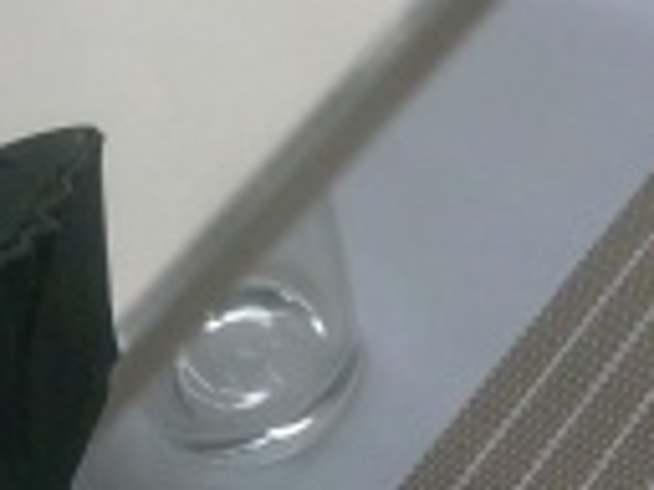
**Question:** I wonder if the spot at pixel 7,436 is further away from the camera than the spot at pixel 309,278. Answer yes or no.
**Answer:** no

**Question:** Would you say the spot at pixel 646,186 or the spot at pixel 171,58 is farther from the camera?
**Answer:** the spot at pixel 646,186

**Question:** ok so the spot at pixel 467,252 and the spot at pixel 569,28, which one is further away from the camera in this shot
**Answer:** the spot at pixel 569,28

